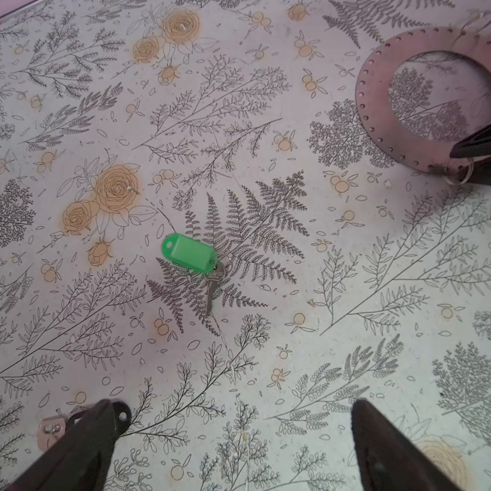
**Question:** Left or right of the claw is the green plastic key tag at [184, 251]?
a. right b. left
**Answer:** b. left

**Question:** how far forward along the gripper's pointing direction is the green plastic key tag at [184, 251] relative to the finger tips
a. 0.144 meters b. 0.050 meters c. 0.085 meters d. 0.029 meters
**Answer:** a. 0.144 meters

